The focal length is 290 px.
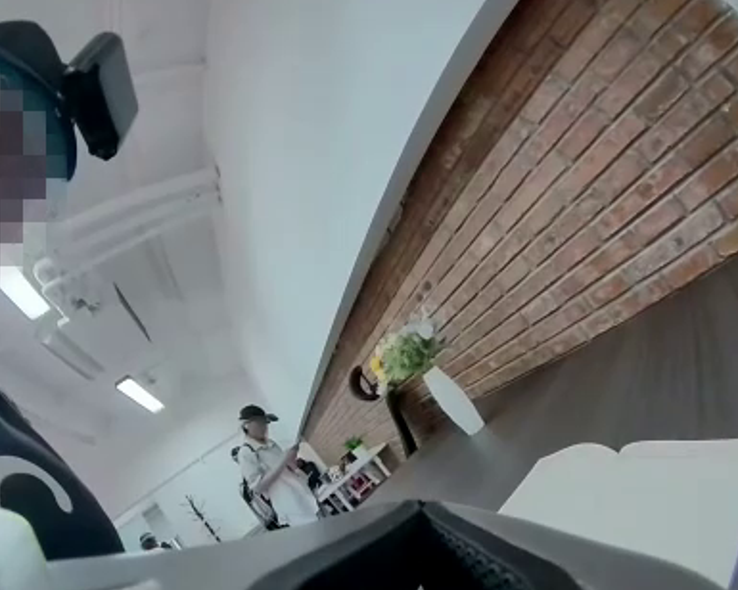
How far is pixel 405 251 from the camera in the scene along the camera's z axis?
98.2 cm

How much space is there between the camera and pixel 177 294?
8.810 feet

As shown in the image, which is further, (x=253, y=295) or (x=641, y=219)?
(x=253, y=295)

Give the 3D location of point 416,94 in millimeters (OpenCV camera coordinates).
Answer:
(87, -440, 593)

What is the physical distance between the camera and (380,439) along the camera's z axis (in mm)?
1812

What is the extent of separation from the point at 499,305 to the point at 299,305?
1.064m

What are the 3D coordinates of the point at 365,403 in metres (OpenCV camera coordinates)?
(-0.038, 0.676, 1.749)

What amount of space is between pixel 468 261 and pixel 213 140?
172.3cm

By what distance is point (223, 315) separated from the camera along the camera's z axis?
3.361 m

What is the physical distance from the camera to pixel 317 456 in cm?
361.3

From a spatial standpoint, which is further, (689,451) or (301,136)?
(301,136)

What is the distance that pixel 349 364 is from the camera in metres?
1.683

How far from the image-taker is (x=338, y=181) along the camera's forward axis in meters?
0.909

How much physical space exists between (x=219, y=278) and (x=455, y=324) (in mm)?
2699

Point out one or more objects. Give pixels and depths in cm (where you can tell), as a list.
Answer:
- person (269, 458)
- notebook (645, 506): 11.8 cm

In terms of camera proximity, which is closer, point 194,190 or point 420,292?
point 420,292

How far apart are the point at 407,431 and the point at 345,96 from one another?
3.625 ft

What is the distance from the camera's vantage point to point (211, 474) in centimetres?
361.2
